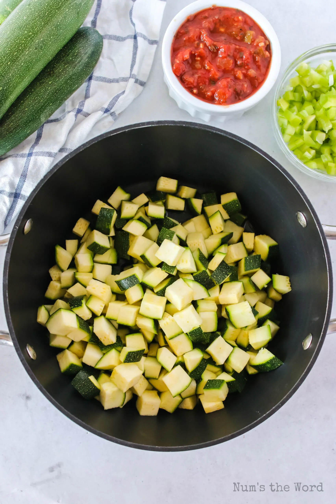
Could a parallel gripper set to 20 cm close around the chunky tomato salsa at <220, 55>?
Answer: Yes.
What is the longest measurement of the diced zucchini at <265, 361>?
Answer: 2.6 cm.
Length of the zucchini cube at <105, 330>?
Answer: 2.4 cm.
